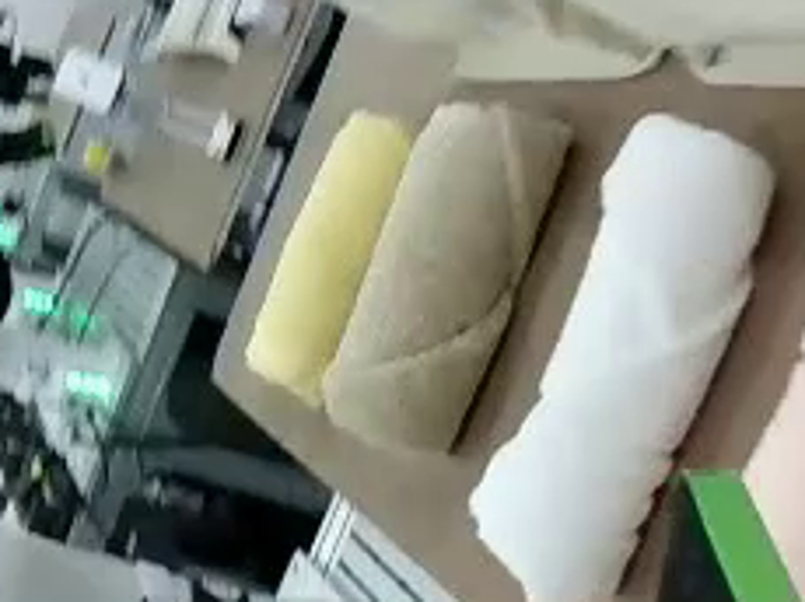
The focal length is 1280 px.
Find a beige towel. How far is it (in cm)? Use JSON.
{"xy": [474, 190], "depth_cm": 73.9}
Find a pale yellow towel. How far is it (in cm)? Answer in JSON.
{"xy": [334, 232], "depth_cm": 91.2}
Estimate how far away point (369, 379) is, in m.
0.735
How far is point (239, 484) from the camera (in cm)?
223.6
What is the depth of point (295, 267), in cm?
92.6
